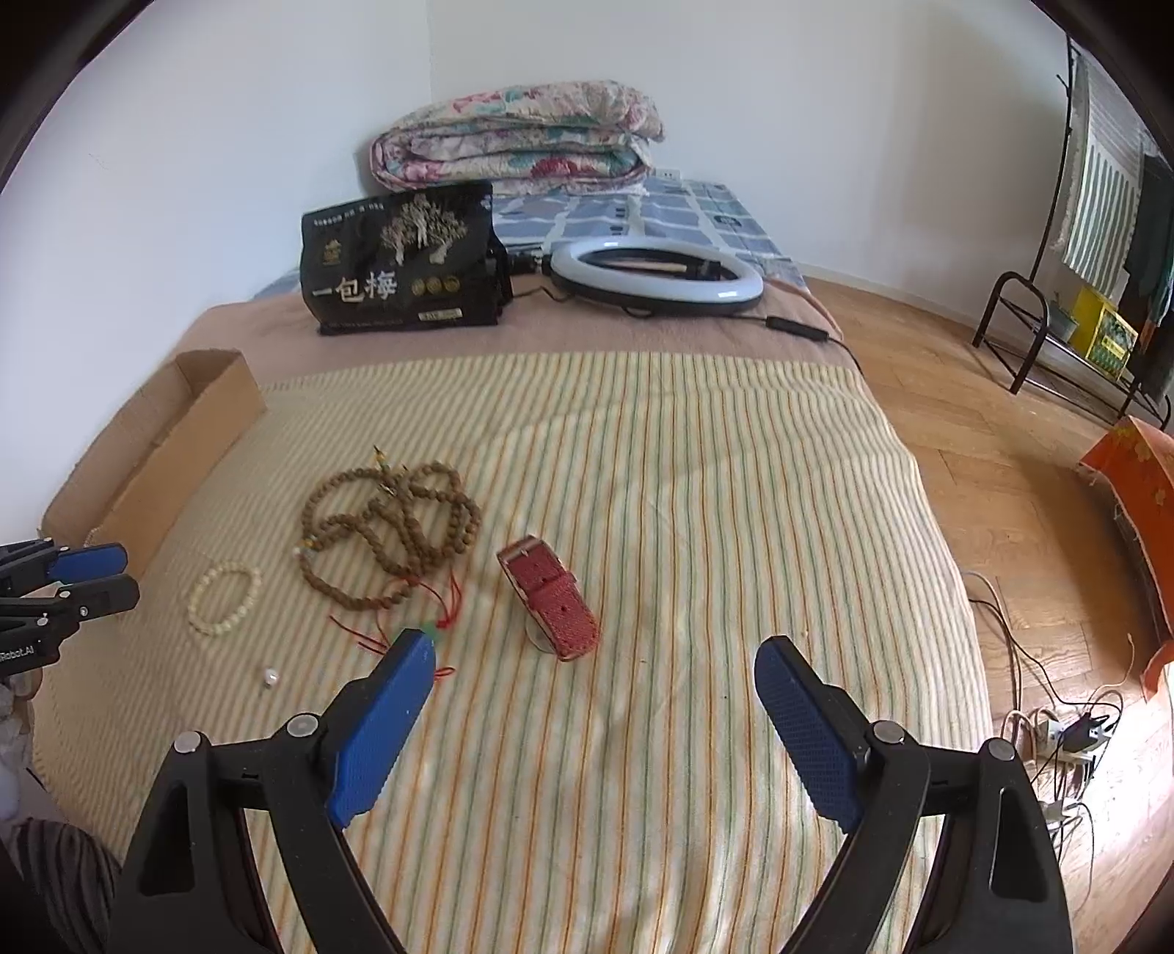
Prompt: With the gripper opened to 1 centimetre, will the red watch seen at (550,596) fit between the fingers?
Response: no

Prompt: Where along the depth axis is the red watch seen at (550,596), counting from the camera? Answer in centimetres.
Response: 17

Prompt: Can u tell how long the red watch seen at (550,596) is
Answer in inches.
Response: 2

